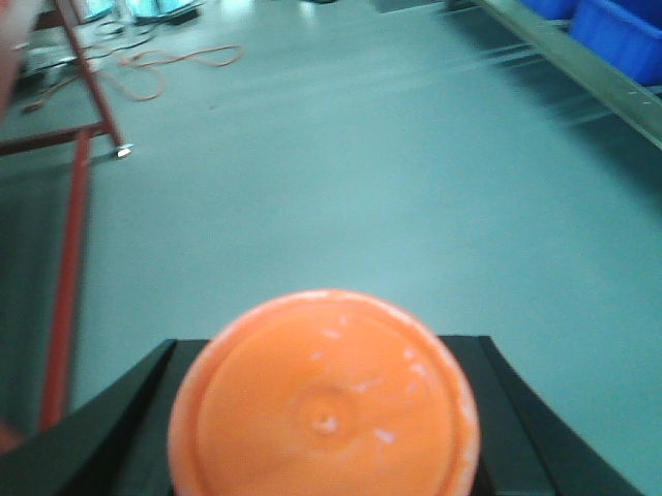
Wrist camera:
Query: Depth to point column 77, row 446, please. Use feet.
Result: approximately 0.3 feet
Query: Is the distance from the camera to point column 569, row 36 greater than the distance to point column 95, row 466? Yes or no?
Result: yes
Query: Could you figure out which of point column 52, row 150 and point column 295, row 31 is farther away?
Result: point column 295, row 31
Query: Distance from point column 295, row 31 to point column 124, row 22? Use feet.
Result: approximately 2.8 feet
Query: Which is more close to camera, point column 144, row 252 or point column 124, row 22?
Result: point column 144, row 252
Query: Estimate the distance that separates point column 52, row 150 and point column 77, row 446. Use feet.
Result: approximately 6.7 feet
Query: Determine the distance from point column 144, row 252 to point column 569, row 36. Use feet.
Result: approximately 4.9 feet
